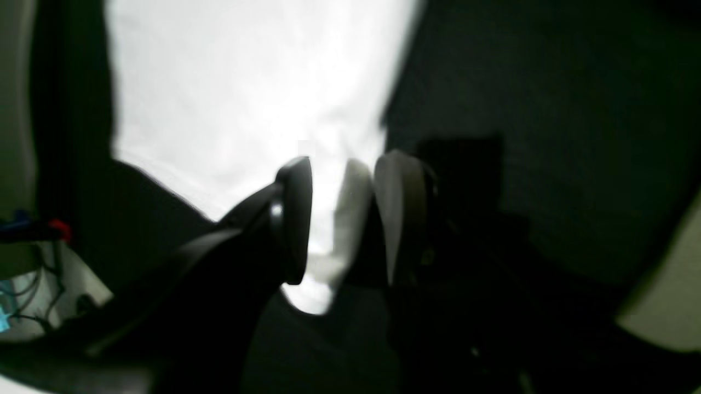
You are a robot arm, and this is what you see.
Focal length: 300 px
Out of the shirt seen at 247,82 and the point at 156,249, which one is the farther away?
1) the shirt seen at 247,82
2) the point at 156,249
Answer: 2
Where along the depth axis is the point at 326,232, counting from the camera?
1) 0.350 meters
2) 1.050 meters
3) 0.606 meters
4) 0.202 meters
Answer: 4
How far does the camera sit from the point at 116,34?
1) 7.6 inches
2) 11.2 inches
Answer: 2
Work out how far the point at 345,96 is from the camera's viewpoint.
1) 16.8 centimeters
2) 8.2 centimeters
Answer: 1
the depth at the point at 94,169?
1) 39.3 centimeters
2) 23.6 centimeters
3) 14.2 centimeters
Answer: 1
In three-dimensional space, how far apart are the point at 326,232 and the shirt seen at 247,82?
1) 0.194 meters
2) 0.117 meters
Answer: 2
